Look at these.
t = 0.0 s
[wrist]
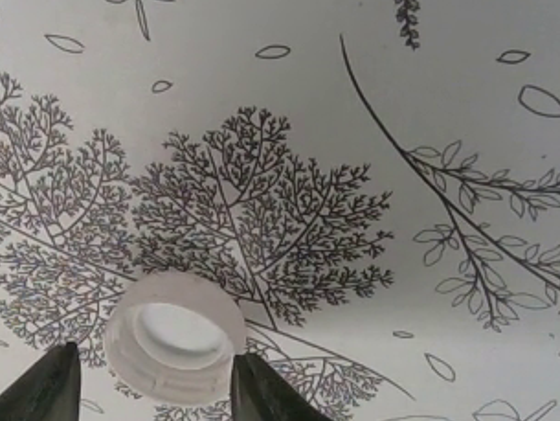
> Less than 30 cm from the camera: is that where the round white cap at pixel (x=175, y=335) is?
yep
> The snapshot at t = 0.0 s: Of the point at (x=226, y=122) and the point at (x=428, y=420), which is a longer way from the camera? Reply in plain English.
Of the point at (x=226, y=122) and the point at (x=428, y=420), the one with the larger depth is the point at (x=428, y=420).
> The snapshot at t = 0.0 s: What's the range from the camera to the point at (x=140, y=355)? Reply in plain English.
The camera is separated from the point at (x=140, y=355) by 16.3 cm.
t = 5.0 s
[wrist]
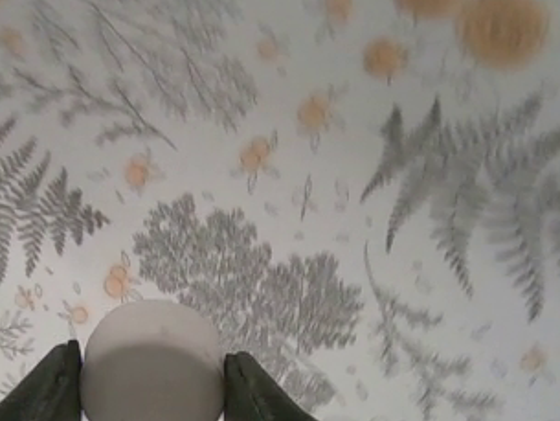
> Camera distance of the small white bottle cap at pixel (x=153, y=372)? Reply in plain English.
The small white bottle cap at pixel (x=153, y=372) appears at a camera distance of 14.3 cm.
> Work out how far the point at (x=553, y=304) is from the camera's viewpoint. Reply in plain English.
The depth at the point at (x=553, y=304) is 35.4 cm.
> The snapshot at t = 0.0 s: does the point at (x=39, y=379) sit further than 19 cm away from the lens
nope
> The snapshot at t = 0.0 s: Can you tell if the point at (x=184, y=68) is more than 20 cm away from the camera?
nope
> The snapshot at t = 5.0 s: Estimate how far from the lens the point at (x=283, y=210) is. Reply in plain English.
The camera's distance to the point at (x=283, y=210) comes out to 37.0 cm.
